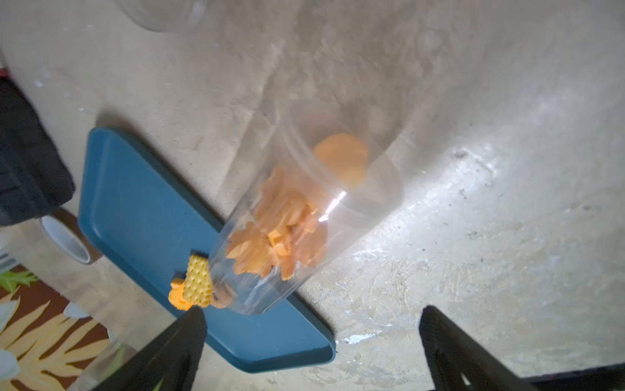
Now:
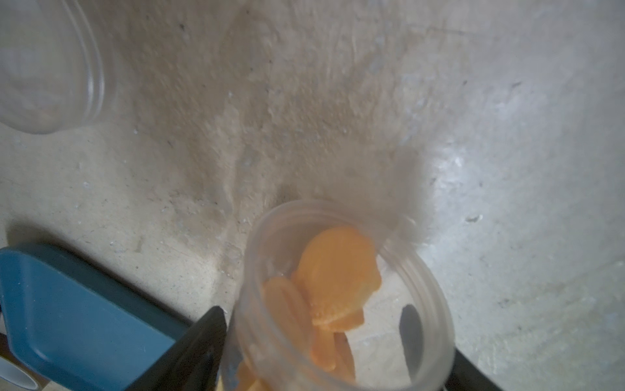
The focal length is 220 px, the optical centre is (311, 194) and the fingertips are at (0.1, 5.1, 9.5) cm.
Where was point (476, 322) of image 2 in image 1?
[448, 249]
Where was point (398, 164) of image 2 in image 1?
[410, 99]
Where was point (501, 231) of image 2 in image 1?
[479, 169]
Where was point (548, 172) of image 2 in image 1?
[523, 122]
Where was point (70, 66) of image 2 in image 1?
out of view
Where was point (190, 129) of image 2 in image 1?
[259, 48]
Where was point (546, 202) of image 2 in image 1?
[518, 148]
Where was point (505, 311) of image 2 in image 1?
[473, 243]
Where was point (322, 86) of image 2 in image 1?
[365, 25]
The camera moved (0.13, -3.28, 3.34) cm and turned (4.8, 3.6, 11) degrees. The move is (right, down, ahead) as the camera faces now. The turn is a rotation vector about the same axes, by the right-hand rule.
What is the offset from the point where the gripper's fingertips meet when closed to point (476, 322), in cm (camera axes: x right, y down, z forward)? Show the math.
In image 1: (448, 249)
Lens distortion: small
Without the rotation = (448, 249) rotated by (-4.8, -3.6, -11) degrees = (441, 241)
Disparity in y = 241 - 322 = -81 px
Pixels from centre = 241 - 194 = 47 px
Depth = (focal length × move down - pixels from centre × move ahead) / disparity = (220 × (-3.28) - 47 × 3.34) / (-81) = (-721.6 - 156.98) / (-81) = -878.58 / (-81) = 10.8 cm
Right of the camera ≈ 8.1 cm
Down from the camera ≈ 5.8 cm
Offset = (right, down, depth) - fingertips = (8.1, 5.8, 10.8) - (0.1, 5.1, 9.5) = (8.0, 0.7, 1.3) cm
Between the fingers? no
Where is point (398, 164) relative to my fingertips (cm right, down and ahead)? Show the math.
In image 1: (410, 99)
Lens distortion: small, but non-square pixels can throw off triangulation
Depth by eye ≈ 8.5 cm
Right of the camera = (x - centre x) × depth / focal length = (398 - 311) × 8.5 / 220 = 3.4 cm
Down from the camera = (y - centre y) × depth / focal length = (164 - 194) × 8.5 / 220 = -1.2 cm
Offset = (right, down, depth) - fingertips = (3.4, -1.2, 8.5) - (0.1, 5.1, 9.5) = (3.3, -6.3, -1.0) cm
Between the fingers? no
